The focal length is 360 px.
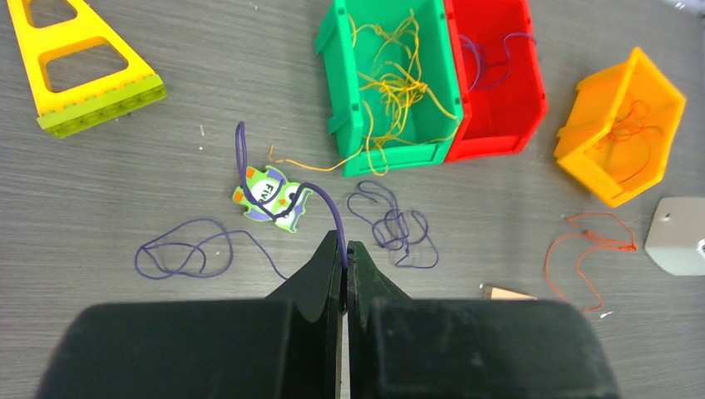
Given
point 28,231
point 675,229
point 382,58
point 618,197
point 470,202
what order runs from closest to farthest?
point 28,231 → point 382,58 → point 470,202 → point 618,197 → point 675,229

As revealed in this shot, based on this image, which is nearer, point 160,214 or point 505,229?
point 160,214

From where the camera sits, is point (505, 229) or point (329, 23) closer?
point (329, 23)

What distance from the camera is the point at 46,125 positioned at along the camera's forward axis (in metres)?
0.278

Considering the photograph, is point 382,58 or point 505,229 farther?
point 505,229

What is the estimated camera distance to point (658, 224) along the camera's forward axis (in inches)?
22.52

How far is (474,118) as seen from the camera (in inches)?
18.31

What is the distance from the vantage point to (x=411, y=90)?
40.2cm

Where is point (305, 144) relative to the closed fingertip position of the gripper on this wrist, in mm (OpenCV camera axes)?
(-47, -78, 234)

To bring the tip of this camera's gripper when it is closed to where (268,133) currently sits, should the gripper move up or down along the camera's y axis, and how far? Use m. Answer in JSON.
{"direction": "up", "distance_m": 0.087}

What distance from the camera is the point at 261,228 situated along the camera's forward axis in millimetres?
361

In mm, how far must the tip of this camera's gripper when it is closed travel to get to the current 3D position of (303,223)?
232

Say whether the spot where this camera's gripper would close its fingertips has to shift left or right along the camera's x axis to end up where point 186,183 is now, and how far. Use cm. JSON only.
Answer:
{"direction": "left", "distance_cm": 15.4}

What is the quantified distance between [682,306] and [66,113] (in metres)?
0.875

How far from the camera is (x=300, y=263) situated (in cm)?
37.2

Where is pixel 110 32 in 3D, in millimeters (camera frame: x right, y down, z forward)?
(-213, -147, 311)

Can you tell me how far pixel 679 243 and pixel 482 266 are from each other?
1.102 feet

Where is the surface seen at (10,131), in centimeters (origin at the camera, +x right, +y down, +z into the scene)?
(-28.3, -5.7, 29.5)

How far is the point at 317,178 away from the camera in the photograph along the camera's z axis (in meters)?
0.386

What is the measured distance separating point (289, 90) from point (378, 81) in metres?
0.095

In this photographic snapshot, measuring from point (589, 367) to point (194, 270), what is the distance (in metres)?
0.352

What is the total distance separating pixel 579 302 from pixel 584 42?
1.310 feet

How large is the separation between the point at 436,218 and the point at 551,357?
0.412 metres

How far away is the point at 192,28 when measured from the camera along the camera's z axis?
1.153 feet

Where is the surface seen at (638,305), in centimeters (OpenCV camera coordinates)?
(44.6, 16.4, 55.5)

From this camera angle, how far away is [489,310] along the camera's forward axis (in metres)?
0.034

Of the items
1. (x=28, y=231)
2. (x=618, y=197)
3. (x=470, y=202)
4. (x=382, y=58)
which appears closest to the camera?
(x=28, y=231)
